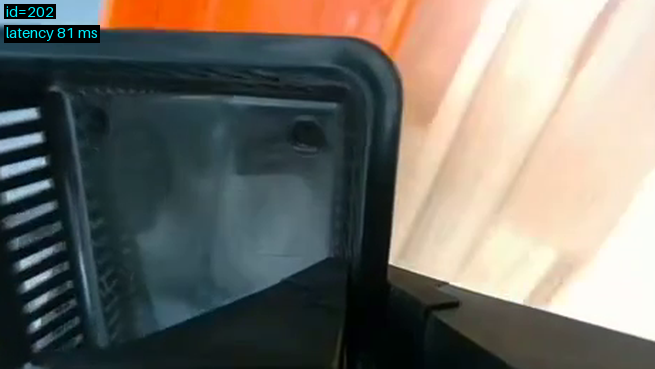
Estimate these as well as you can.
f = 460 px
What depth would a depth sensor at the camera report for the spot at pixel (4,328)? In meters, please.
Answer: around 0.176m
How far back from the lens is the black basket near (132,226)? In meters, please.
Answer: around 0.207m
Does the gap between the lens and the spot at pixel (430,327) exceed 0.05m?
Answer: yes
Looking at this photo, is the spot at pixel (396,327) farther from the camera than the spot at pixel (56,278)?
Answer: no
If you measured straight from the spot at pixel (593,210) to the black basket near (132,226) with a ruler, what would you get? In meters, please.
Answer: around 0.209m
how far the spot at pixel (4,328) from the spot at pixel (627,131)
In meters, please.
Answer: around 0.271m
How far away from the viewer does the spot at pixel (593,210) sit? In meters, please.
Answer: around 0.209m
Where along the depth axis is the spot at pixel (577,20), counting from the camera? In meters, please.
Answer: around 0.198m
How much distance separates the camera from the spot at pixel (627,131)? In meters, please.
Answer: around 0.200m
